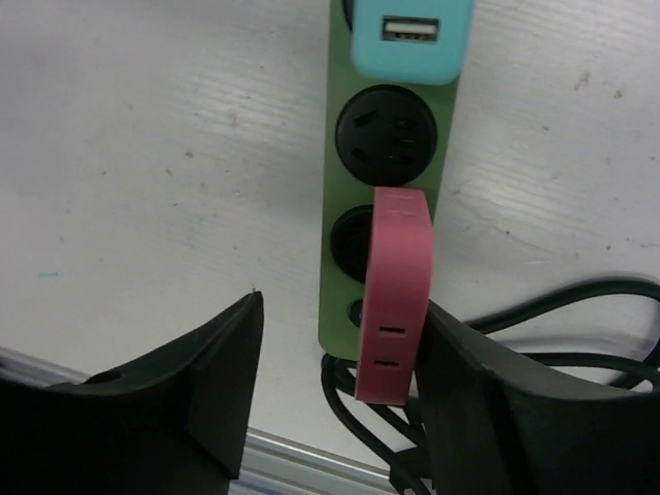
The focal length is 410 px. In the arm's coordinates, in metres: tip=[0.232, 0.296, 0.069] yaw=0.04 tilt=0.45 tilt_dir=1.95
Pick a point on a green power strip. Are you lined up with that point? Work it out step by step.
Green power strip: at (344, 193)
Where the gripper would land: (343, 275)
Gap right in the picture ≈ -0.001 m
Gap up in the picture ≈ 0.033 m
Picture right, in the arm's axes = (cos(yaw), sin(yaw)) = (cos(0.04), sin(0.04)) = (0.999, 0.040)
Picture up, in the arm's axes = (-sin(yaw), cos(yaw)) = (-0.040, 0.999)
Move = gap right × picture right + gap up × picture up = -0.001 × (0.999, 0.040) + 0.033 × (-0.040, 0.999) = (-0.002, 0.033) m
New position = tip + move = (0.232, 0.296) + (-0.002, 0.033) = (0.230, 0.329) m
Distance to move = √((-0.002)² + 0.033²) = 0.033 m
Lined up (within 0.02 m)? 0.033 ≥ 0.02, so no
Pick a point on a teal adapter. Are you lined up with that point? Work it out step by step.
Teal adapter: at (408, 41)
Where the gripper would land: (343, 275)
Gap right in the picture ≈ 0.021 m
Gap up in the picture ≈ 0.085 m
Picture right, in the arm's axes = (cos(yaw), sin(yaw)) = (cos(0.04), sin(0.04)) = (0.999, 0.040)
Picture up, in the arm's axes = (-sin(yaw), cos(yaw)) = (-0.040, 0.999)
Move = gap right × picture right + gap up × picture up = 0.021 × (0.999, 0.040) + 0.085 × (-0.040, 0.999) = (0.018, 0.086) m
New position = tip + move = (0.232, 0.296) + (0.018, 0.086) = (0.250, 0.382) m
Distance to move = √(0.018² + 0.086²) = 0.088 m
Lined up (within 0.02 m)? 0.088 ≥ 0.02, so no
